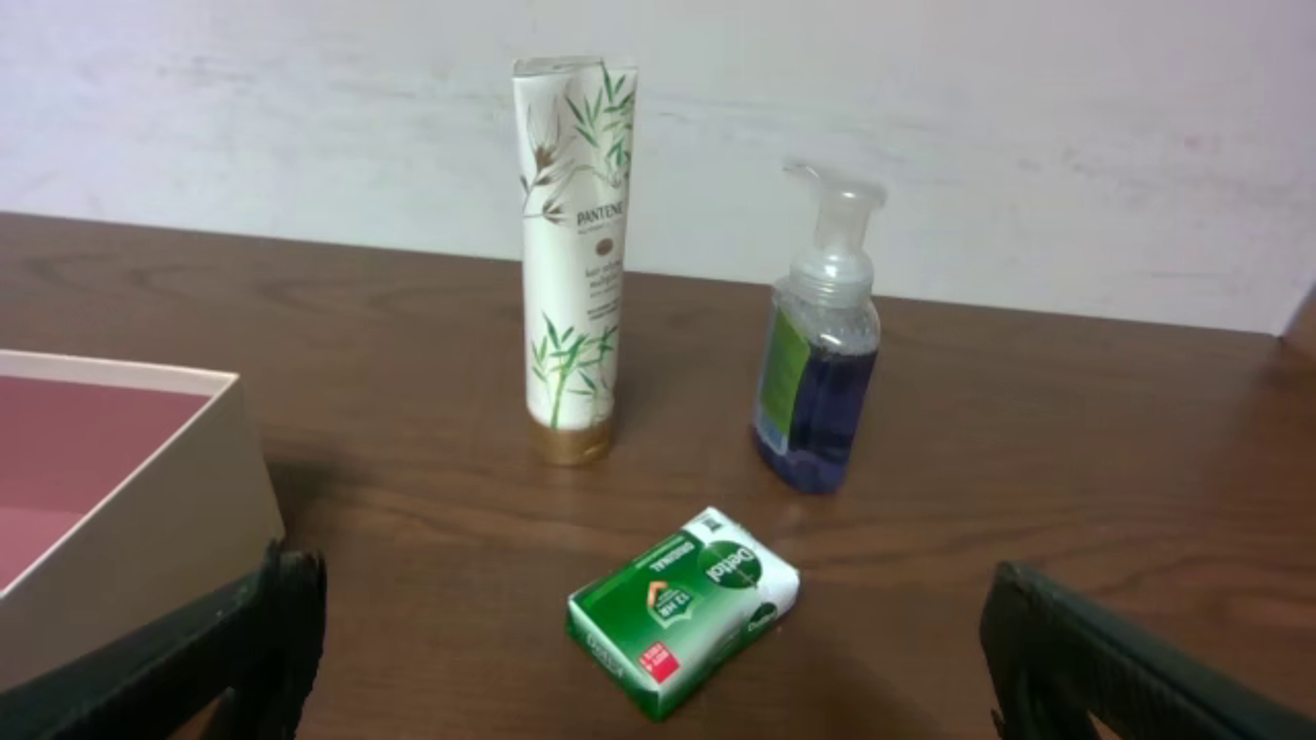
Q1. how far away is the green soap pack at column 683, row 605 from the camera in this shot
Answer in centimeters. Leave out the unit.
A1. 26.5

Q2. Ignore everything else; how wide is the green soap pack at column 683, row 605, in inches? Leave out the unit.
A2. 2.1

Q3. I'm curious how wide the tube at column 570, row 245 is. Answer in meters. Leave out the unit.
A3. 0.051

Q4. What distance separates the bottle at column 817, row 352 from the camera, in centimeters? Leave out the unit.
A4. 33.1

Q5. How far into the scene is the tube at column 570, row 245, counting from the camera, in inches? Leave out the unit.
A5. 12.3

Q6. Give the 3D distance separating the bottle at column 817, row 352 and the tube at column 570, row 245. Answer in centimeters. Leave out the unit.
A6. 13.1

